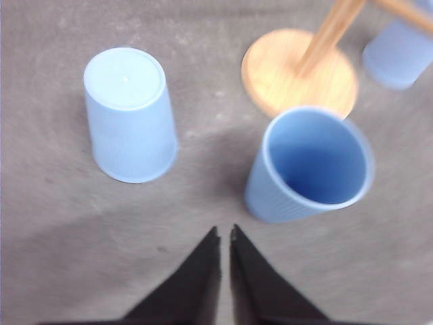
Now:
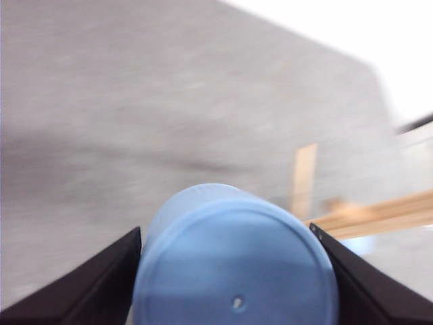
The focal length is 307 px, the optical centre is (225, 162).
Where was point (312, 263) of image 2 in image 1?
moved
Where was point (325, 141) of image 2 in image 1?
out of view
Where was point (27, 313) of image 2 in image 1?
on the gripper
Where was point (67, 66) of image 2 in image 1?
out of view
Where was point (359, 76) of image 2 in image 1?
out of view
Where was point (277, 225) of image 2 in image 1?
moved
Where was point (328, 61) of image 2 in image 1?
out of view
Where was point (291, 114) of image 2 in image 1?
out of view
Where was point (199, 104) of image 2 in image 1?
out of view
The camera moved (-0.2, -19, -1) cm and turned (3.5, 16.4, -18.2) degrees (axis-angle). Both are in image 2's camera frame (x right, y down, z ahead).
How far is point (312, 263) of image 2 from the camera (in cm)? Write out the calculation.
Same point in image 1: it moved, so can't triangulate
Estimated depth ≈ 9.9 cm
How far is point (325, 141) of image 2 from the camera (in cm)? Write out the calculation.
Same point in image 1: out of view, so can't triangulate
Estimated depth ≈ 65.2 cm
